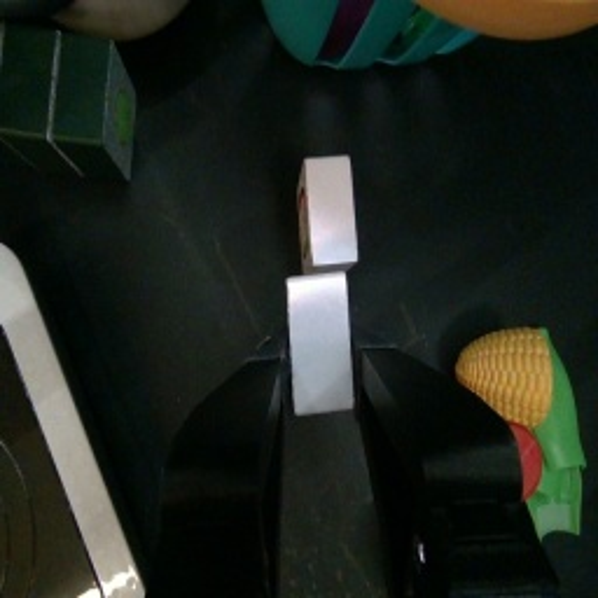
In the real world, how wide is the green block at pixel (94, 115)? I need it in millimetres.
38 millimetres
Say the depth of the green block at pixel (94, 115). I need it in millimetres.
155 millimetres
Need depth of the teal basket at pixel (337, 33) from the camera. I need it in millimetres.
164 millimetres
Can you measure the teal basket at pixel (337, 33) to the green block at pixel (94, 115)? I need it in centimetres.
11 centimetres
